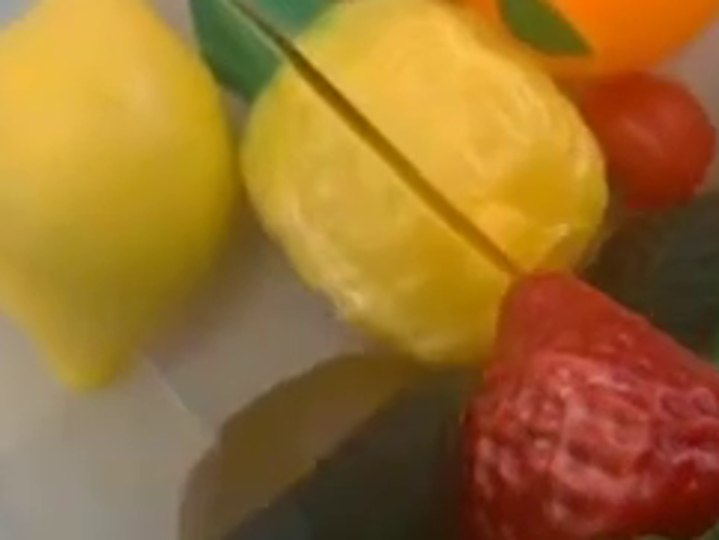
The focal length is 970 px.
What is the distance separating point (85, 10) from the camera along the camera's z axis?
0.145 m

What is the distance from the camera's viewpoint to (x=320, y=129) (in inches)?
5.34

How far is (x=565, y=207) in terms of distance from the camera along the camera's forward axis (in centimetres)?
13.4

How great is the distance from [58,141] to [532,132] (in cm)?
6.5

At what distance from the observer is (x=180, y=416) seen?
0.575ft

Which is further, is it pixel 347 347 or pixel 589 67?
pixel 347 347

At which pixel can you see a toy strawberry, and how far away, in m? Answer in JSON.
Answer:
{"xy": [604, 446], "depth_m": 0.088}

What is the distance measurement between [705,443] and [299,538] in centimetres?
4.1

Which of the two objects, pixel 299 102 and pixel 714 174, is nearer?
pixel 299 102

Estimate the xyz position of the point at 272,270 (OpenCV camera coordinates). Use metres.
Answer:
(-0.014, 0.000, 0.176)

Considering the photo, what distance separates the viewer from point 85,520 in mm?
175

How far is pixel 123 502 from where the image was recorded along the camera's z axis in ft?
0.573

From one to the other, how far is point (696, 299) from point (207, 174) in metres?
0.077

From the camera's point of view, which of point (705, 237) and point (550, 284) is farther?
point (705, 237)

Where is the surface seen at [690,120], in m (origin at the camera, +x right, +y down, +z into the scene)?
(0.054, -0.025, 0.154)

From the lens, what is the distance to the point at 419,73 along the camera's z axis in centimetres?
13.3

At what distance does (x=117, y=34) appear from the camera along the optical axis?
0.473 feet

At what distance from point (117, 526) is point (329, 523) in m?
0.113
